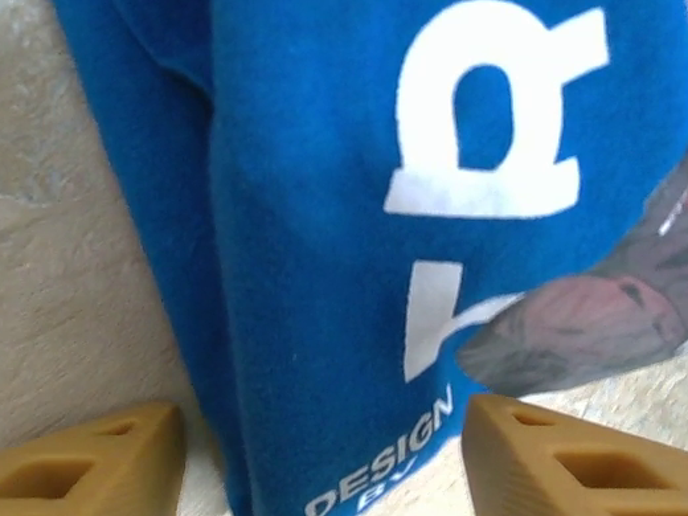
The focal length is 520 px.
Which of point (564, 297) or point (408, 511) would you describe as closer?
point (564, 297)

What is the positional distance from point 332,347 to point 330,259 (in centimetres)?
1.4

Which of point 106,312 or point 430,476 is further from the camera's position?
point 430,476

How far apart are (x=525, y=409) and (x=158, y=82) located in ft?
0.250

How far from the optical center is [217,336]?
0.089 meters

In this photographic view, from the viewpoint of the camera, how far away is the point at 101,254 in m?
0.080

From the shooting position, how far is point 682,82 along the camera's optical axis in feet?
0.222

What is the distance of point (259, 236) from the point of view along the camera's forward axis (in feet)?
0.198

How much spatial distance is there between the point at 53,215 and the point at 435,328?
0.060 metres

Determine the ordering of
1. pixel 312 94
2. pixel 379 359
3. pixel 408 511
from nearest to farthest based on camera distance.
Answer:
pixel 312 94
pixel 379 359
pixel 408 511

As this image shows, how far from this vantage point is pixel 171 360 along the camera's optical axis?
91 millimetres

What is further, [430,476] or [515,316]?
[430,476]

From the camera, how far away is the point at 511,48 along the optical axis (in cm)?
6.1

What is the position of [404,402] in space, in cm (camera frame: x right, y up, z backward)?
(1.0, -2.3, -8.5)

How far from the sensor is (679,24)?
6.5 cm

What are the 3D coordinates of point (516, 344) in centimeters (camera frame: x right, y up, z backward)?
(3.1, -1.6, -9.5)

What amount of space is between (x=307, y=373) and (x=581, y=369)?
0.068 meters

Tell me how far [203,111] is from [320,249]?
30 mm

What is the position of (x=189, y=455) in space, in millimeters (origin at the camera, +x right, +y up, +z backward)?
(-29, -38, -98)

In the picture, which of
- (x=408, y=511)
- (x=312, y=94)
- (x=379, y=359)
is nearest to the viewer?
(x=312, y=94)

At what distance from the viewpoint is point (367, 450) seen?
0.085 meters

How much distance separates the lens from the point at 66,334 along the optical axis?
0.261 feet

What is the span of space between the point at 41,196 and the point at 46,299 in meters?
0.016
